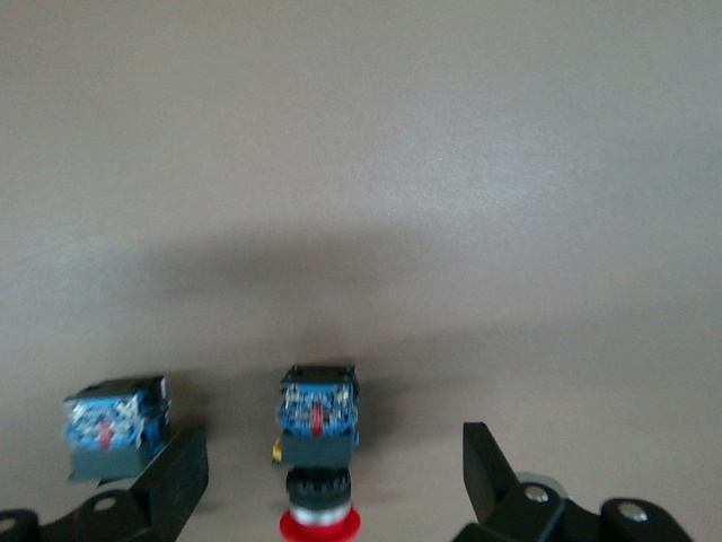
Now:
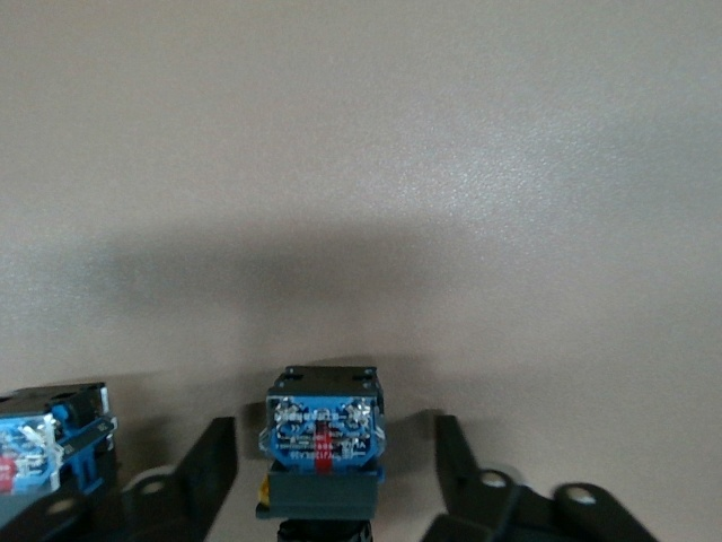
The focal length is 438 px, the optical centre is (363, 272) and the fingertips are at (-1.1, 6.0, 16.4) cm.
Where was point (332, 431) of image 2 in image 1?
[323, 409]
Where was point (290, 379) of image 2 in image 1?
[295, 374]
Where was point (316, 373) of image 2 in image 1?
[312, 370]
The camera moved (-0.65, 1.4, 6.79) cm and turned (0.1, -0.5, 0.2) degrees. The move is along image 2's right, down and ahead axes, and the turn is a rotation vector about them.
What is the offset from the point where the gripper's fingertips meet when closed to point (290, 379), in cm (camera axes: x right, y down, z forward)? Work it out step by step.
Same point in image 1: (295, 374)
Lens distortion: small
Corrected for the turn = (295, 374) rotated by (-0.1, 0.5, -0.2) degrees = (299, 375)
Disparity in x = 299 - 290 = 9 px, too small to triangulate
Depth by eye ~ 14.4 cm
Right of the camera = (x - centre x) * depth / focal length = (290 - 363) * 14.4 / 438 = -2.4 cm
Down from the camera = (y - centre y) * depth / focal length = (379 - 272) * 14.4 / 438 = 3.5 cm
Offset = (right, down, depth) - fingertips = (-2.4, 3.5, 14.4) - (-1.1, 6.0, 16.4) = (-1.3, -2.5, -2.0) cm
Between the fingers? no
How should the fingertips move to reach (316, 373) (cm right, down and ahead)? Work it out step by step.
Same point in image 1: (312, 370)
Lens distortion: small
Corrected for the turn = (312, 370) rotated by (-0.1, 0.5, -0.2) degrees = (316, 371)
Disparity in y = 371 - 373 = -2 px, too small to triangulate
Depth by eye ~ 14.9 cm
Right of the camera = (x - centre x) * depth / focal length = (316 - 363) * 14.9 / 438 = -1.6 cm
Down from the camera = (y - centre y) * depth / focal length = (373 - 272) * 14.9 / 438 = 3.4 cm
Offset = (right, down, depth) - fingertips = (-1.6, 3.4, 14.9) - (-1.1, 6.0, 16.4) = (-0.5, -2.6, -1.5) cm
Between the fingers? no
